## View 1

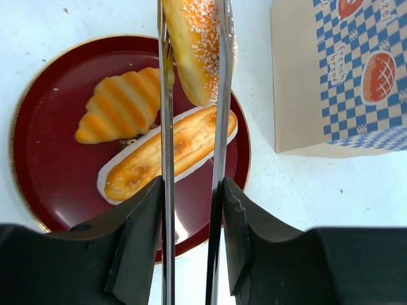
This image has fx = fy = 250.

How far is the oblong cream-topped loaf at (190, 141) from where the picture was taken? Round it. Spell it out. thirty-two centimetres
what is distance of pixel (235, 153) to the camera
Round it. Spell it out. thirty-eight centimetres
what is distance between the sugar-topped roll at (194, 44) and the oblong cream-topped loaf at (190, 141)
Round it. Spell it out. eighteen centimetres
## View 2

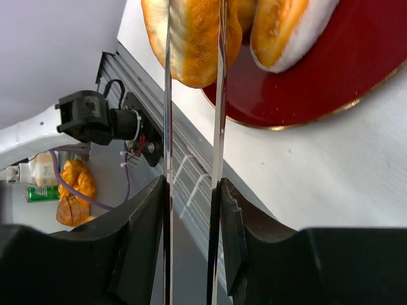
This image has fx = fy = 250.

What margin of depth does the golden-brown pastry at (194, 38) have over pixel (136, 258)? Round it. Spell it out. nine centimetres
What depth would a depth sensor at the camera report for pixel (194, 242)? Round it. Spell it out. thirty-nine centimetres
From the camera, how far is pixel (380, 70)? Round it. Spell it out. twenty centimetres
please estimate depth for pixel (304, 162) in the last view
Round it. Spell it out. twenty-six centimetres
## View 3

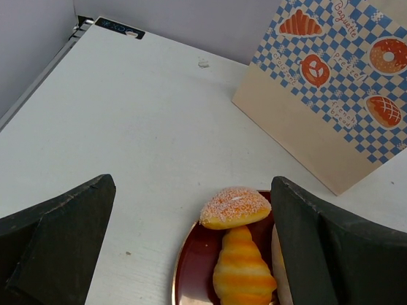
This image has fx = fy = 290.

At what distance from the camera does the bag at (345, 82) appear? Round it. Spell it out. forty-two centimetres
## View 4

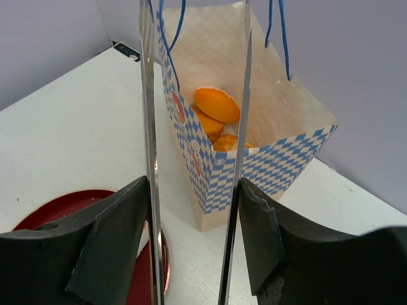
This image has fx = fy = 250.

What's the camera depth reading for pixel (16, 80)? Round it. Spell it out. sixty-five centimetres
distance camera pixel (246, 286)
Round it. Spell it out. forty-three centimetres
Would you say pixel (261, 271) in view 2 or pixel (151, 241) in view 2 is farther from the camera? pixel (151, 241) in view 2
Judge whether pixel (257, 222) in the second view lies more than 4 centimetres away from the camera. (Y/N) Y
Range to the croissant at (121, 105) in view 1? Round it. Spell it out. twenty-nine centimetres
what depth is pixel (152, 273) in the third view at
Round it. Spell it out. thirty-eight centimetres
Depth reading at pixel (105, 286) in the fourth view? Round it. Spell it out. nine centimetres
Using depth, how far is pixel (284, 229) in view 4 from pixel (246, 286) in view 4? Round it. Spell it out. forty-two centimetres
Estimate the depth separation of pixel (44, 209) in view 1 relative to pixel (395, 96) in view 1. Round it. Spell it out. four centimetres
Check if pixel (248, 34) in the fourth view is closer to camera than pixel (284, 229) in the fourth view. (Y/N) N
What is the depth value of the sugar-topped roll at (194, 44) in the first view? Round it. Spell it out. fifteen centimetres
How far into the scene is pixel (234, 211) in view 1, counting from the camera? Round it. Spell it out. ten centimetres
